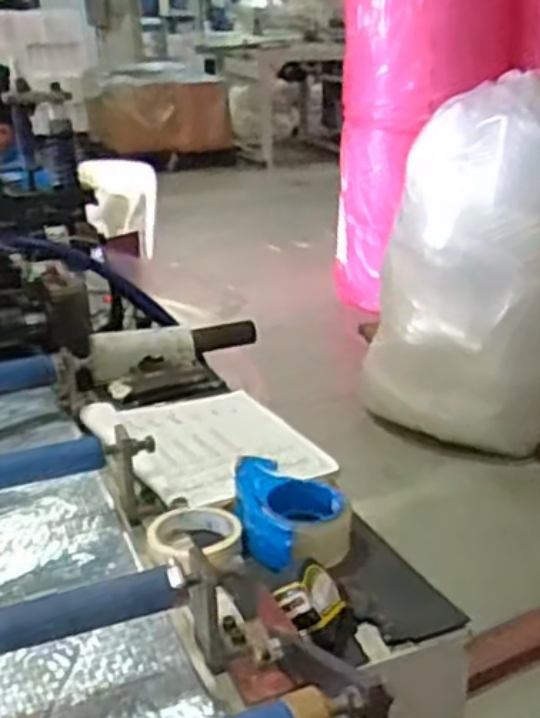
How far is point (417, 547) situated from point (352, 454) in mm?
337

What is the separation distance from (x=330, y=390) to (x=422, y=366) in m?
0.279

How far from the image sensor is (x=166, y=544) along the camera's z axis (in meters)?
0.919

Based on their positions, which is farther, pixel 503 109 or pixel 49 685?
pixel 503 109

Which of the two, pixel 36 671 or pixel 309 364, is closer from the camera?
pixel 36 671

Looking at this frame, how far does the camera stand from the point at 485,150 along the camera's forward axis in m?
2.421

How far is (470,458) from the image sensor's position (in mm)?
2506

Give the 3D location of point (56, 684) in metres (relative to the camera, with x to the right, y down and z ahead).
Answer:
(-0.175, 0.266, 0.723)

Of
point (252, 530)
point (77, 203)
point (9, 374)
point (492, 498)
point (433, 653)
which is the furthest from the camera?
point (492, 498)

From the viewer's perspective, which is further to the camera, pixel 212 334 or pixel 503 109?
pixel 503 109

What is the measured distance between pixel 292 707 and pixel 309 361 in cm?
212.2

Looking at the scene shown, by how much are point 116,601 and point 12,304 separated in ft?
2.417

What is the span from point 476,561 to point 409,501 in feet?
0.820

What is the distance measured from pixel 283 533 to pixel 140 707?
0.233 metres

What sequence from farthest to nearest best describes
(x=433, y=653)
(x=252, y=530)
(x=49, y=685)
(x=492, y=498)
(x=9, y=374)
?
1. (x=492, y=498)
2. (x=9, y=374)
3. (x=252, y=530)
4. (x=433, y=653)
5. (x=49, y=685)

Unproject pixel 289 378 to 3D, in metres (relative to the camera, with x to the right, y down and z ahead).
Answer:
(0.056, 0.060, 2.614)

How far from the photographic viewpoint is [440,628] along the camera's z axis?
0.796 meters

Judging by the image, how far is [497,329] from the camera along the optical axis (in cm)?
255.2

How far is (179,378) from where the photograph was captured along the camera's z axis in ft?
4.414

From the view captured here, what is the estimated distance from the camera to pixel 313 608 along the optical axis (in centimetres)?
75.0

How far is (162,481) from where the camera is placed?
1.012 meters

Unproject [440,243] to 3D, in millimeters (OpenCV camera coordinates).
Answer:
(473, -318, 2513)

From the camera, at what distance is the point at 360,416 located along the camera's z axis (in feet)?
8.791
